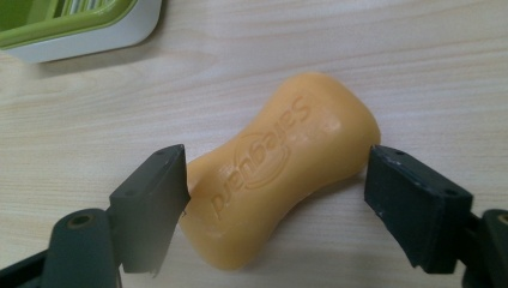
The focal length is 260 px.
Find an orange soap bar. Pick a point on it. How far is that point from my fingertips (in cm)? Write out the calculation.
Where the fingertips would meet: at (274, 159), depth ≈ 11.2 cm
Orange soap bar: at (301, 148), depth ≈ 10.1 cm
Ahead = object depth - fingertip depth = 10.1 - 11.2 = -1.1 cm
Right of the fingertips ≈ 1.0 cm
Down from the fingertips ≈ -0.5 cm
Straight-line distance = sqrt(ahead^2 + right^2 + down^2) = sqrt((-1.1)^2 + 1.0^2 + (-0.5)^2) = 1.6 cm
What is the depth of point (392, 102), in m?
0.12
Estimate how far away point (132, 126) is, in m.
0.16
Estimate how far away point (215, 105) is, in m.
0.15
